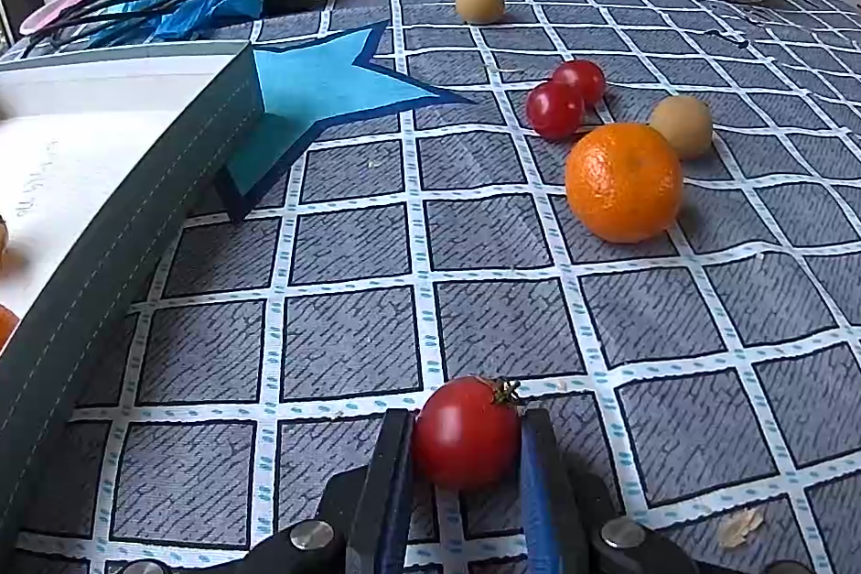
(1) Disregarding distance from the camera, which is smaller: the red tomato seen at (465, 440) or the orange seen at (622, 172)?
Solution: The red tomato.
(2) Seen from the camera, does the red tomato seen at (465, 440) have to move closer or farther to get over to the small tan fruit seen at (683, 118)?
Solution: Farther.
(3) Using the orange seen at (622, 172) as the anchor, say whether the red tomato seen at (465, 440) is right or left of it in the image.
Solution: Left.
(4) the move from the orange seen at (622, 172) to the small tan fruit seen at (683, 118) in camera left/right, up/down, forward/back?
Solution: Right: 4 centimetres, up: 3 centimetres and forward: 4 centimetres.
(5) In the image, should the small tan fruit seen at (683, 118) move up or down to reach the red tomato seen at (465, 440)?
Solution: Down.
